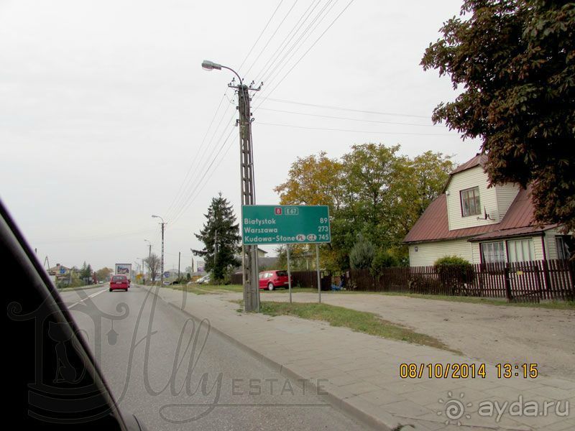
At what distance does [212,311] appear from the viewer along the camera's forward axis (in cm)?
1522

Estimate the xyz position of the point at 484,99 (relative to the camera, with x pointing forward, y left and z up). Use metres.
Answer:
(8.84, -4.47, 2.63)

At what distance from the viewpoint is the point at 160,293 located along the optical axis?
33375mm

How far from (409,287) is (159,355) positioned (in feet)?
54.2

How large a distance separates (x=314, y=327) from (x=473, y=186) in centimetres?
1632

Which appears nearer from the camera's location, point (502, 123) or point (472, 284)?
point (502, 123)

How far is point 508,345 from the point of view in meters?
7.14

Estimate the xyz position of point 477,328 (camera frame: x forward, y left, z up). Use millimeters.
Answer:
(8977, -4376, -2606)

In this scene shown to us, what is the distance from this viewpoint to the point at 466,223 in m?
22.7

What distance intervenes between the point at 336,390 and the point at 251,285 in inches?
379

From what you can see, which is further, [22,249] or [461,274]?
[461,274]

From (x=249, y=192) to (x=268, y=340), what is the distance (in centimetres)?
691

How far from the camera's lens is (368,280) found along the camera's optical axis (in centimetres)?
2542

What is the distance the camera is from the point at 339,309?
13023mm

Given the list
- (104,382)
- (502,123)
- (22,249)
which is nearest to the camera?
(22,249)

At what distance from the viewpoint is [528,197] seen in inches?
410

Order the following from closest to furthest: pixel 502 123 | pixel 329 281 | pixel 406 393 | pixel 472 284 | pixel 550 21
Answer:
pixel 406 393 < pixel 550 21 < pixel 502 123 < pixel 472 284 < pixel 329 281

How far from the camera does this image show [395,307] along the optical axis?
14.2m

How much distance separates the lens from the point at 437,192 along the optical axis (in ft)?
136

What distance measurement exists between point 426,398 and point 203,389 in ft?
9.72

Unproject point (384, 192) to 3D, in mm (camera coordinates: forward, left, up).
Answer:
(34781, -8622, 2019)

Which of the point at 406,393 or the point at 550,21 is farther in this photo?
the point at 550,21

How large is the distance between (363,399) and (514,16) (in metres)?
8.70
